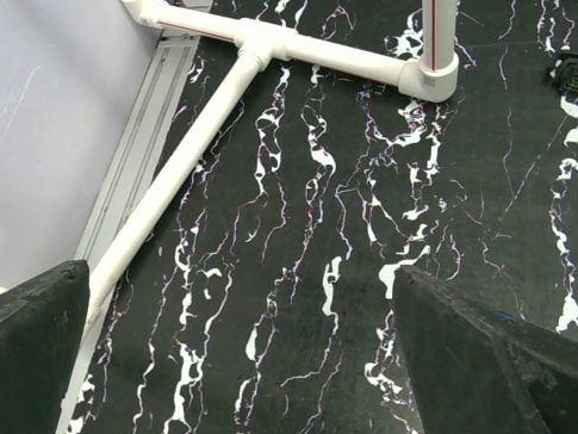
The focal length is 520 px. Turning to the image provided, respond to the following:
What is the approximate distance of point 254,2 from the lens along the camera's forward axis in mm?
619

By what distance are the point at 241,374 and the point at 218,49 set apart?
370 mm

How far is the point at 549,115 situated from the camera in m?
0.47

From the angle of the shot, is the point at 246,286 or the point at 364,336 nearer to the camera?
the point at 364,336

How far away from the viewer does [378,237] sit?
45.3cm

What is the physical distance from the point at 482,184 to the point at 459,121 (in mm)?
68

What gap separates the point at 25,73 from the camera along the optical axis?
1.568ft

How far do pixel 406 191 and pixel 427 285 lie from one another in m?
0.35

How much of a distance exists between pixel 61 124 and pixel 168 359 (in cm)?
27.6

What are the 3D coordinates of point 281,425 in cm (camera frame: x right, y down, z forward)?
(-0.6, 16.1, 40.1)

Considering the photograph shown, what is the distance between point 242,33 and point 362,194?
228 millimetres

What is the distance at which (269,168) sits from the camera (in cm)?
50.8

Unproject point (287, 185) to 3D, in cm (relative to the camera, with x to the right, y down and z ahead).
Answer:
(-0.2, -3.0, 49.6)

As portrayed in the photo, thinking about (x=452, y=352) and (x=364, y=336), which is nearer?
(x=452, y=352)

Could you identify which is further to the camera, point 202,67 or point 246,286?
point 202,67

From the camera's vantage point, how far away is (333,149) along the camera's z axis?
1.646 feet

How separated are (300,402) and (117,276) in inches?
8.22

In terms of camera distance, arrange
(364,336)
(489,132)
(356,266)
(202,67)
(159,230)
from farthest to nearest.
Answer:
(202,67) → (159,230) → (489,132) → (356,266) → (364,336)

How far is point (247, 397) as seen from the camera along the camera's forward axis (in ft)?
1.36

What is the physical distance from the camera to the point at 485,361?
0.10m

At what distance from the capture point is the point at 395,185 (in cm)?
47.1

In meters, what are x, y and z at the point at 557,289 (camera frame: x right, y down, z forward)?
(0.201, 0.054, 0.404)

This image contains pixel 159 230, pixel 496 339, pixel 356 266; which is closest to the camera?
pixel 496 339
